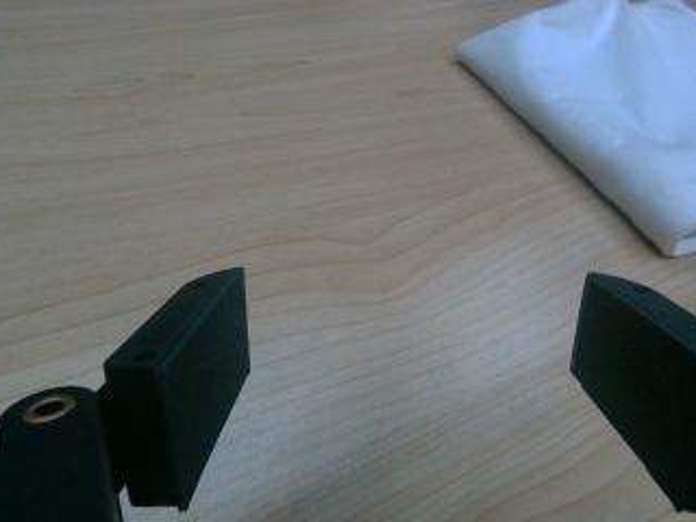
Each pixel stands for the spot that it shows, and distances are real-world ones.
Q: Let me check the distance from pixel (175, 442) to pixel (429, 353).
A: My estimate is 10.1 centimeters.
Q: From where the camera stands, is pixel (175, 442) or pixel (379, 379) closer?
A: Pixel (175, 442) is the nearer one.
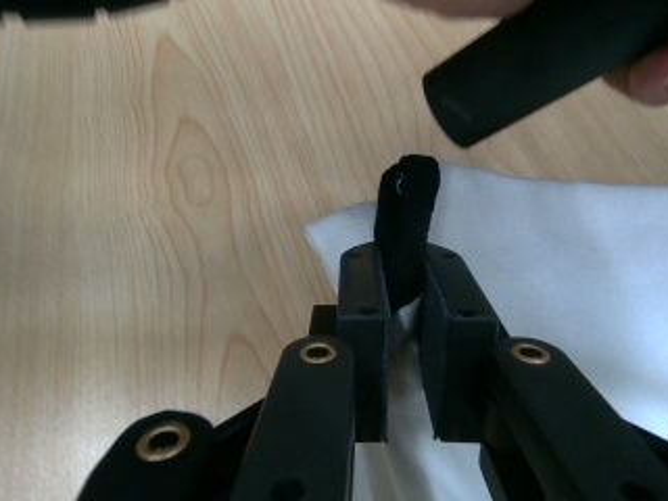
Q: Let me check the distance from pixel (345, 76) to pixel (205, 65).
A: My estimate is 6.4 centimeters.
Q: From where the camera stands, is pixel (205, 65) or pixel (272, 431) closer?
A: Pixel (272, 431) is the nearer one.
